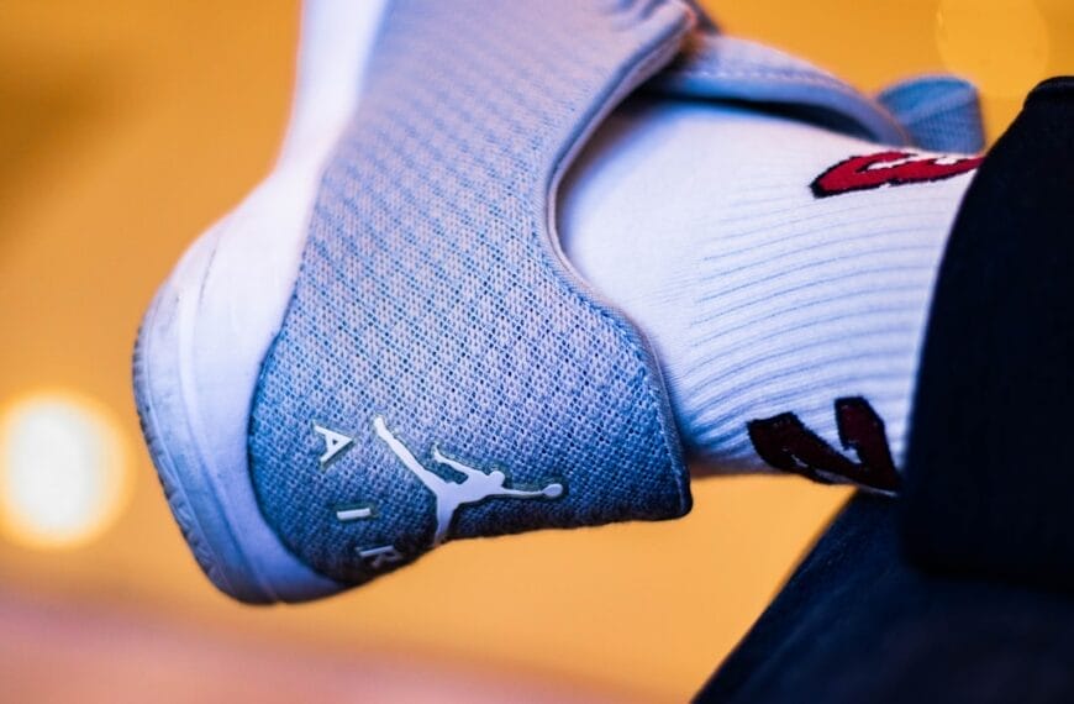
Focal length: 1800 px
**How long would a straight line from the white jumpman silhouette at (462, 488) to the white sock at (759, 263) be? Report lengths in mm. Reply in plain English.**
From the white jumpman silhouette at (462, 488) to the white sock at (759, 263) it is 88 mm.

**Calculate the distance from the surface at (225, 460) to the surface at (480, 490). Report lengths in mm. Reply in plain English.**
From the surface at (225, 460) to the surface at (480, 490) it is 65 mm.

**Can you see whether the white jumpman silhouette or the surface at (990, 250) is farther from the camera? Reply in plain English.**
Comparing how far the white jumpman silhouette and the surface at (990, 250) are from the camera, the farther is the white jumpman silhouette.

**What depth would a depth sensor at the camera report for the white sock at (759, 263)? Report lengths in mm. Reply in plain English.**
The white sock at (759, 263) lies at roughly 420 mm from the camera.

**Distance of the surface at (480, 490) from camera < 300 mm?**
No.

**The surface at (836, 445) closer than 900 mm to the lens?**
Yes.

